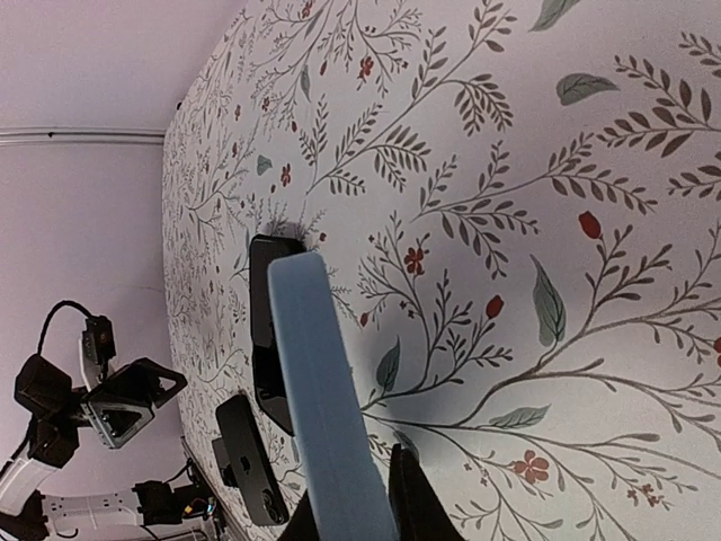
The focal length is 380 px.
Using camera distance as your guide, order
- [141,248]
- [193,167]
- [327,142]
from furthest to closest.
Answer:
1. [141,248]
2. [193,167]
3. [327,142]

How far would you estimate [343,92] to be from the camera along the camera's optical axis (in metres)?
0.21

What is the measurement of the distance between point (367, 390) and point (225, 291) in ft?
0.82

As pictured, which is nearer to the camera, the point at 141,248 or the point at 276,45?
the point at 276,45

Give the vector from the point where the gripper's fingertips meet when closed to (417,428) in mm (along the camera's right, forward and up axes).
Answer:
(26, 89, -28)

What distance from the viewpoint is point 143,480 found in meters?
0.76

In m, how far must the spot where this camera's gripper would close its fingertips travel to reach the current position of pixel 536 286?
0.09

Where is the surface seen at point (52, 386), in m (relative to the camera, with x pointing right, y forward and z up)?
(-0.382, 0.351, -0.144)

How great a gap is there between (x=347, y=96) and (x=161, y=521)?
0.76 metres

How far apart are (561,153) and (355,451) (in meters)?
0.12

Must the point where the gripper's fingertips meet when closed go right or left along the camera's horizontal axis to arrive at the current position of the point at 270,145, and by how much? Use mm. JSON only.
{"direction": "left", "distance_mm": 75}

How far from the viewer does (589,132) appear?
10.9 cm

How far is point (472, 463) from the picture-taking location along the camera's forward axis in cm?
15.5

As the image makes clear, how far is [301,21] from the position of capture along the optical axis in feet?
0.83

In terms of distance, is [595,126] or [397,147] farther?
[397,147]

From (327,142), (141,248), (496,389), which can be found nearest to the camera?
(496,389)

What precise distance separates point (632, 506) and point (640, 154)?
4.75 inches

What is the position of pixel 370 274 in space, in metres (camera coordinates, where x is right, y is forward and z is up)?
(0.004, 0.205, -0.003)

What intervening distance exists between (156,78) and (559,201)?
2.170ft

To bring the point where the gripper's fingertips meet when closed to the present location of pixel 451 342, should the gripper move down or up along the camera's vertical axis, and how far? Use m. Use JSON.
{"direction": "up", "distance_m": 0.020}

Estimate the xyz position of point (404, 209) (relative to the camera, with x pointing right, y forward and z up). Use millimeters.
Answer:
(20, 181, 29)

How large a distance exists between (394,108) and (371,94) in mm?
24

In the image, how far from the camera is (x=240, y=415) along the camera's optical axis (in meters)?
0.37

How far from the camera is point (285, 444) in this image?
1.021 feet

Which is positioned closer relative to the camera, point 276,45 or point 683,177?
point 683,177

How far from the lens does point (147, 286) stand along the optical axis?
79.3 cm

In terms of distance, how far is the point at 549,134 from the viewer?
0.396 feet
